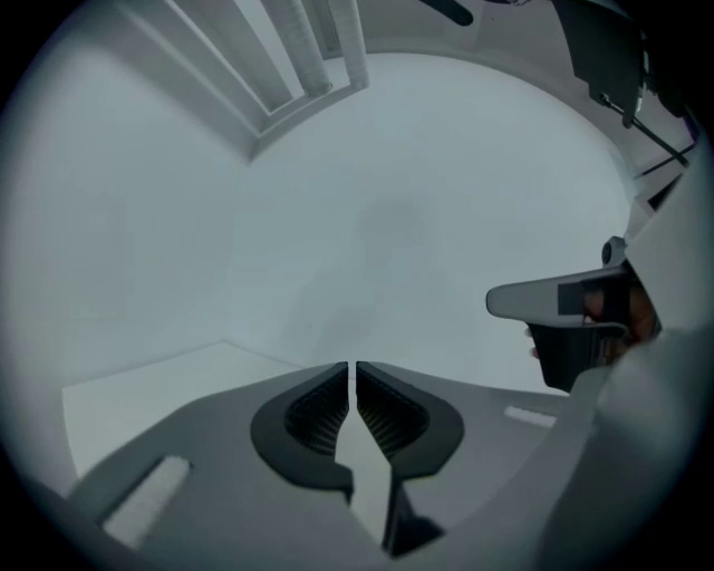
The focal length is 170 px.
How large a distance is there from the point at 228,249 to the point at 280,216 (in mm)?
271

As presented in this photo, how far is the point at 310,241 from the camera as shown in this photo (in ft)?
1.759

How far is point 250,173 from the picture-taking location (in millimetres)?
600

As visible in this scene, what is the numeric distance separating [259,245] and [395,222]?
0.491m

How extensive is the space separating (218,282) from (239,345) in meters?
0.260

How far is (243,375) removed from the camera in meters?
0.421

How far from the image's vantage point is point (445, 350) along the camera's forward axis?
0.448 metres

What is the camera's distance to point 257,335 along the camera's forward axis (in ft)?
1.811

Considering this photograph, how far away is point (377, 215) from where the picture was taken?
19.86 inches

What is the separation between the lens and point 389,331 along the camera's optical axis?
0.480m

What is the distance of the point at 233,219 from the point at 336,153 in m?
0.499

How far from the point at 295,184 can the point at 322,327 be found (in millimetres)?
531

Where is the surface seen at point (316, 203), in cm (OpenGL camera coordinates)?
(-14.3, 28.4, -54.0)

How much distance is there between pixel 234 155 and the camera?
51.5 cm

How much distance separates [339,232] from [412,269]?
253 millimetres

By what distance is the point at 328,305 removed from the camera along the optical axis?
1.690ft

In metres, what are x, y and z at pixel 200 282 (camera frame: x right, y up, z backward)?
(-0.562, 0.009, -0.471)

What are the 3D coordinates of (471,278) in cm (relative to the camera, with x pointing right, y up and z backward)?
(33.9, 2.1, -44.7)
